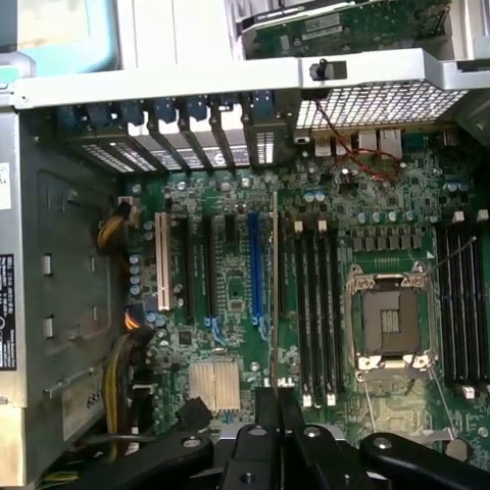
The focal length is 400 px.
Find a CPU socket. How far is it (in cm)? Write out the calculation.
Location: (392, 311)
Edges: (389, 272), (392, 368)
Span in the image = sqrt((392 - 389)**2 + (368 - 272)**2) = 96 px
Physical span ~ 8.3 cm
Depth = focal length * physical span / span in the image = 400 * 8.3 / 96 = 34.6 cm
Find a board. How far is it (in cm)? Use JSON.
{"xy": [326, 188], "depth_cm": 36.0}
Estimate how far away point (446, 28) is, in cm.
33.4
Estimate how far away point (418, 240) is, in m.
0.350
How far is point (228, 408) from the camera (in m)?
0.353
